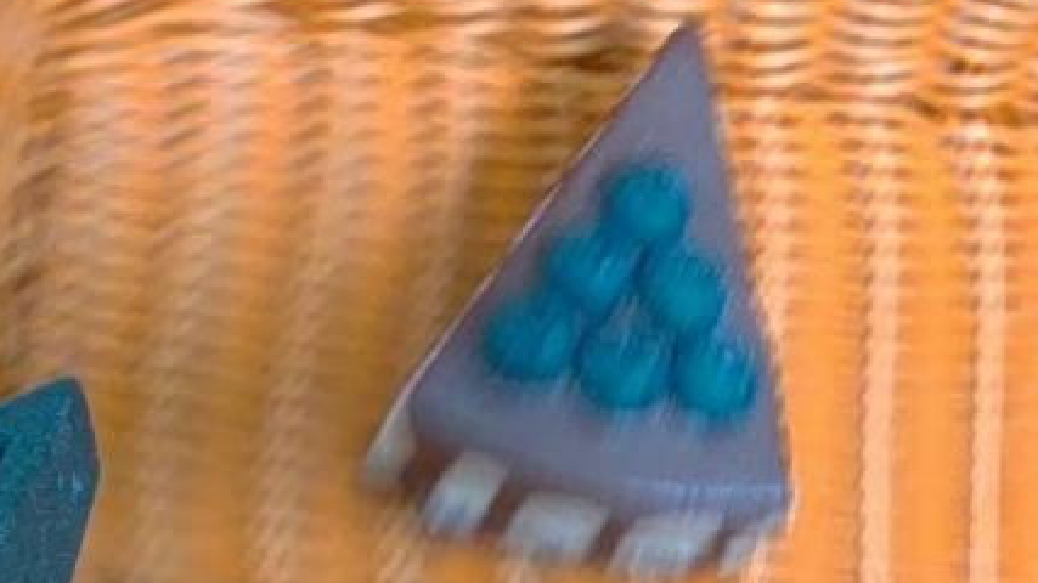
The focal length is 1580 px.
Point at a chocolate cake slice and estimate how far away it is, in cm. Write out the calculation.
Position in the image: (582, 433)
Edge pixels: (515, 245), (781, 442)
Size in pixels = sqrt((781 - 515)^2 + (442 - 245)^2) = 331 px
True size ≈ 5.6 cm
Depth = focal length * true size / size in pixels = 1580 * 5.6 / 331 = 26.7 cm
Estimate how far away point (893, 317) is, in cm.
32.6
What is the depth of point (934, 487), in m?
0.321
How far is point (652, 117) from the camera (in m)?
0.276
